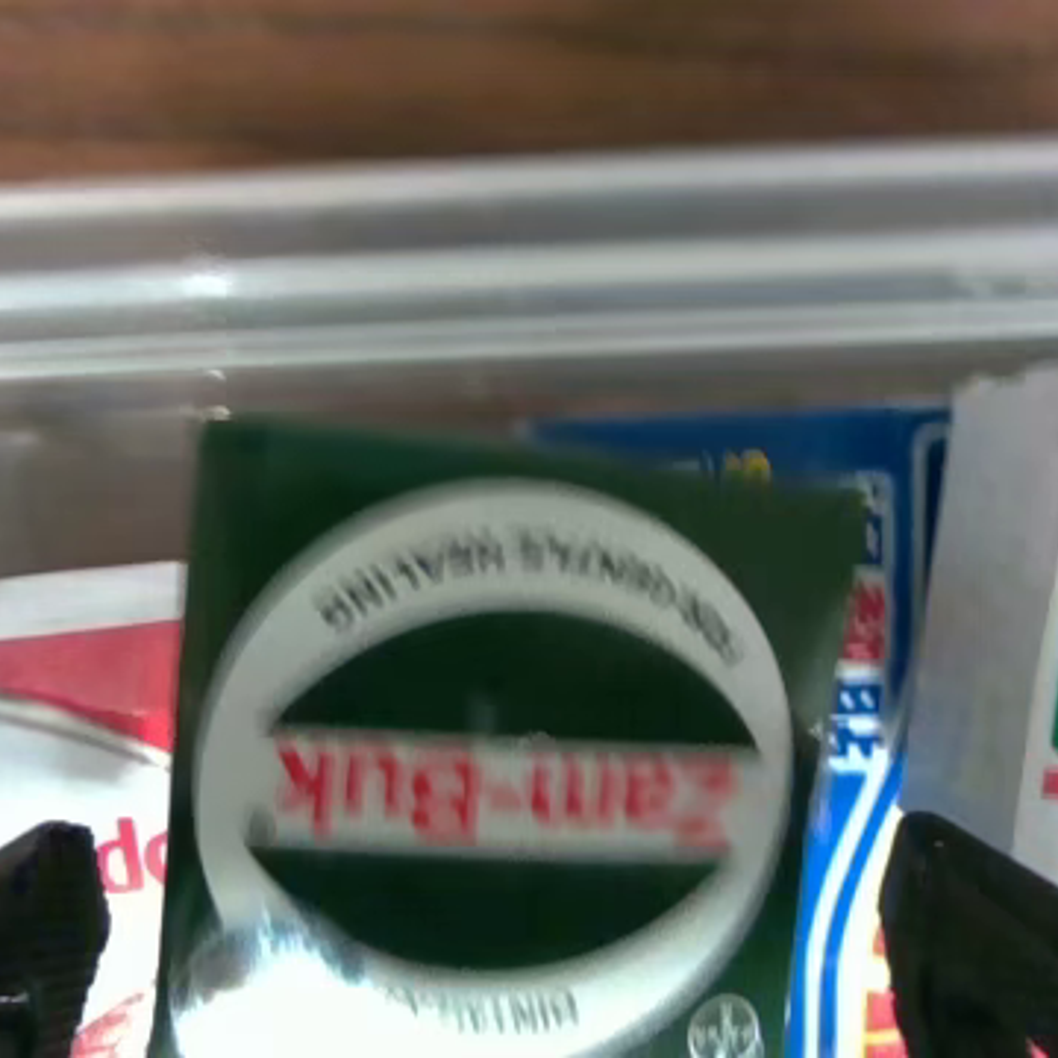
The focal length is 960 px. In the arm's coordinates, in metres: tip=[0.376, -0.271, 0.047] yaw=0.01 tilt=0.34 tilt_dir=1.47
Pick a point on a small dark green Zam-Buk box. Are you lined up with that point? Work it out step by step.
Small dark green Zam-Buk box: at (509, 648)
Going straight down, the gripper lands at: (457, 867)
Error right in the image ≈ 0.004 m
Error up in the image ≈ 0.025 m
Image right, in the arm's axes = (cos(yaw), sin(yaw)) = (cos(0.01), sin(0.01)) = (1.000, 0.010)
Image up, in the arm's axes = (-sin(yaw), cos(yaw)) = (-0.010, 1.000)
Move = error right × image right + error up × image up = 0.004 × (1.000, 0.010) + 0.025 × (-0.010, 1.000) = (0.004, 0.025) m
Goal = tip + move = (0.376, -0.271) + (0.004, 0.025) = (0.380, -0.246) m
Distance to move = √(0.004² + 0.025²) = 0.025 m
Lined up (within 0.02 m)? 0.025 ≥ 0.02, so no
